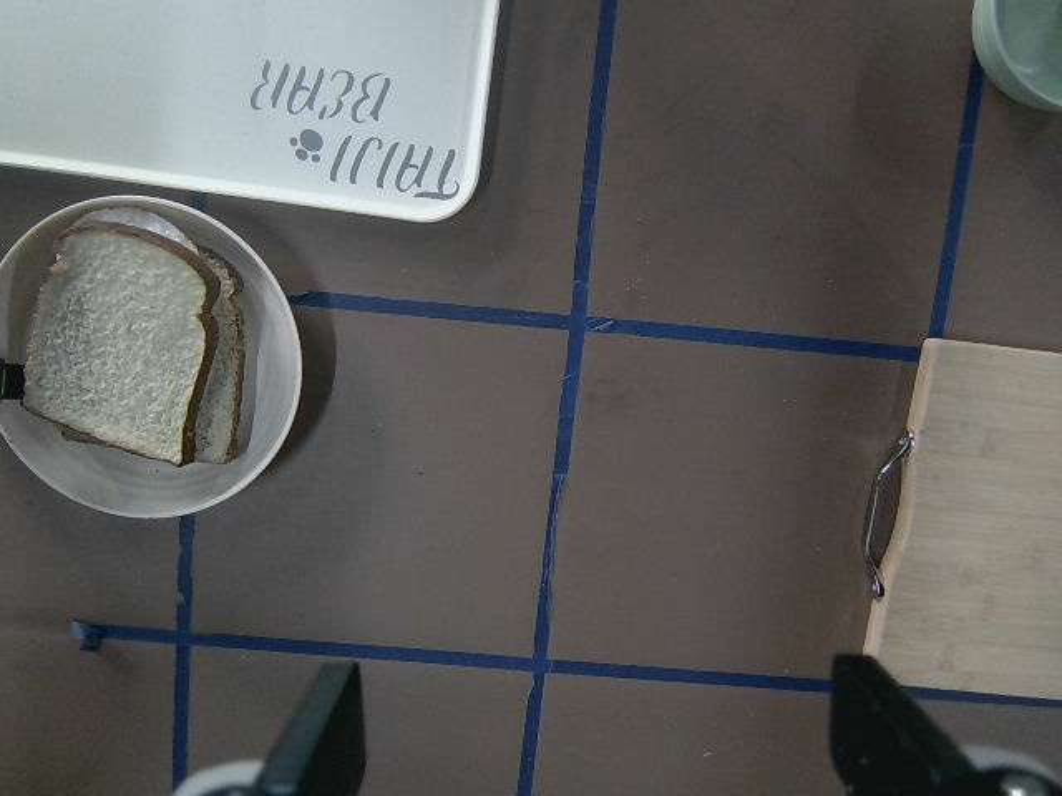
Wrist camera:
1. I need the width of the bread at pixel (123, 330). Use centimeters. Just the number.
10.7
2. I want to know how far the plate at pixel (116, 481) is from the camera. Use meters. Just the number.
0.498
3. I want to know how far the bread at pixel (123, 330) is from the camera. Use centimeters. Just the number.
45.0
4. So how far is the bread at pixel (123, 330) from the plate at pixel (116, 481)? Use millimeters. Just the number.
111
